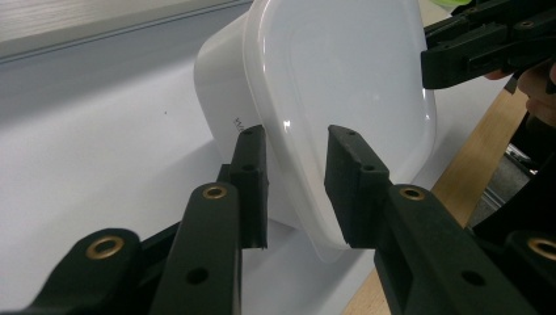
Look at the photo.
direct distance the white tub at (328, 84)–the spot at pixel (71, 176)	13.9cm
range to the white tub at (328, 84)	12.5cm
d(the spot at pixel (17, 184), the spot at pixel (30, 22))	10.4cm
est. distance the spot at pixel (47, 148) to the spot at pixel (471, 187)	30.5cm
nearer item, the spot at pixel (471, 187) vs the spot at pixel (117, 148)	the spot at pixel (117, 148)
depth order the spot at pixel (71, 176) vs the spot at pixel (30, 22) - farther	the spot at pixel (30, 22)
